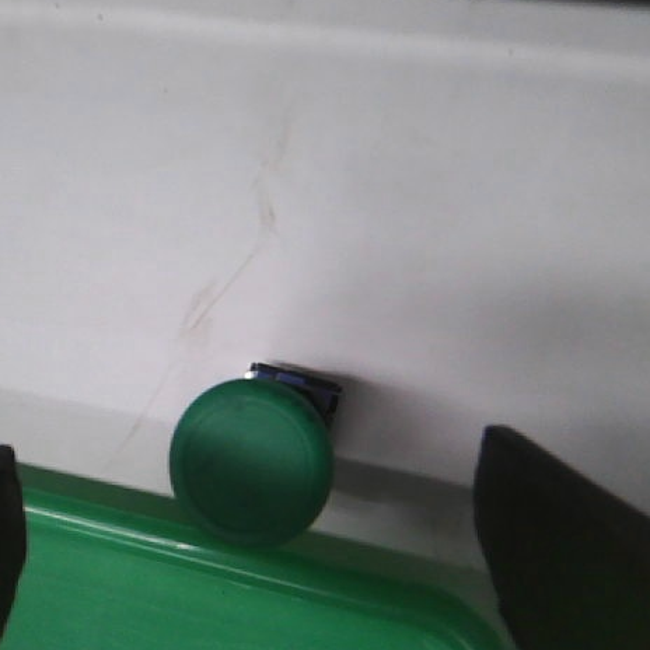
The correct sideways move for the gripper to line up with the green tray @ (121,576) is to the left.
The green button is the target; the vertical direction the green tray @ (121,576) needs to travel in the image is up.
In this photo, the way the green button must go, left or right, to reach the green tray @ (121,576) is left.
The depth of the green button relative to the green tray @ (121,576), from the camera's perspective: closer.
